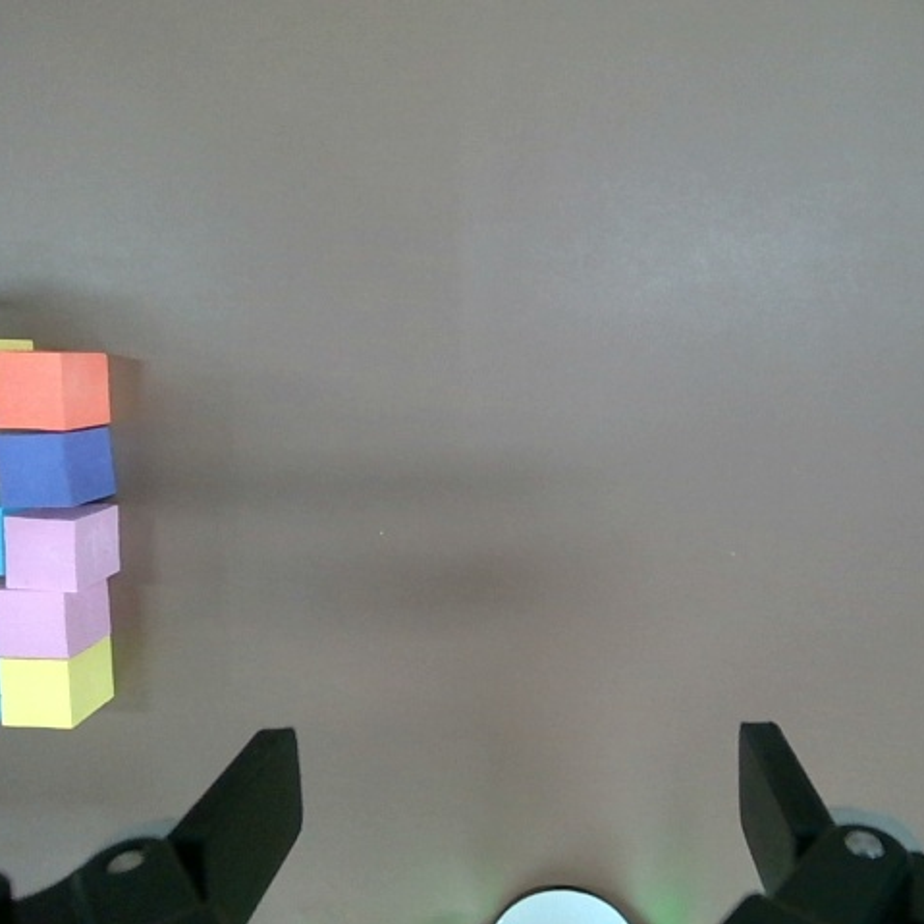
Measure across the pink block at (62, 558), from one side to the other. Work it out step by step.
Actual size ≈ 6.6 cm
Edges: (60, 509), (64, 588)
Apparent size = √((64 − 60)² + (588 − 509)²) = 79 px
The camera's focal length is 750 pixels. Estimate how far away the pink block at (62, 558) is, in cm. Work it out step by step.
Distance = focal length × actual size ÷ apparent size = 750 × 6.6 ÷ 79 = 62.7 cm
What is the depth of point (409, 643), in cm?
68.3
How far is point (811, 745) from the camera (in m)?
0.692
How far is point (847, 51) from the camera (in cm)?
59.3
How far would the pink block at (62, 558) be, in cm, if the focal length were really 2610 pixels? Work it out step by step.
Distance = focal length × actual size ÷ apparent size = 2610 × 6.6 ÷ 79 = 218.1 cm
